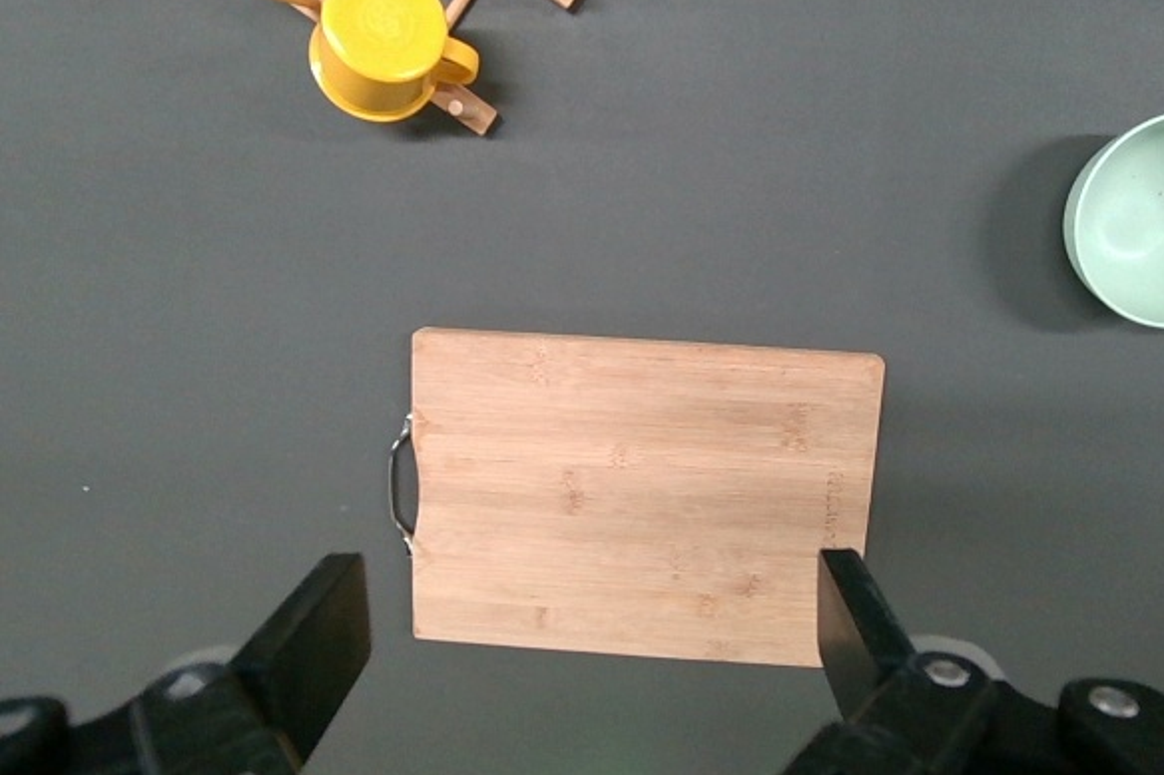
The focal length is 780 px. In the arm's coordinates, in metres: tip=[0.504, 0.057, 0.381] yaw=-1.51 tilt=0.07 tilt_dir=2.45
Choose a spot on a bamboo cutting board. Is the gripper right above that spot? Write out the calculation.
Bamboo cutting board: pixel (634, 499)
Going straight down, the gripper lands at: (655, 321)
Gap right in the picture ≈ -0.018 m
Gap up in the picture ≈ -0.129 m
Picture right, in the arm's axes = (cos(yaw), sin(yaw)) = (cos(-1.51), sin(-1.51)) = (0.061, -0.998)
Picture up, in the arm's axes = (-sin(yaw), cos(yaw)) = (0.998, 0.061)
Move = gap right × picture right + gap up × picture up = -0.018 × (0.061, -0.998) + (-0.129) × (0.998, 0.061) = (-0.130, 0.010) m
Target = tip + move = (0.504, 0.057) + (-0.130, 0.010) = (0.374, 0.067) m
Length of the move = √((-0.130)² + 0.010²) = 0.130 m
Lined up (within 0.02 m)? 0.130 ≥ 0.02, so no
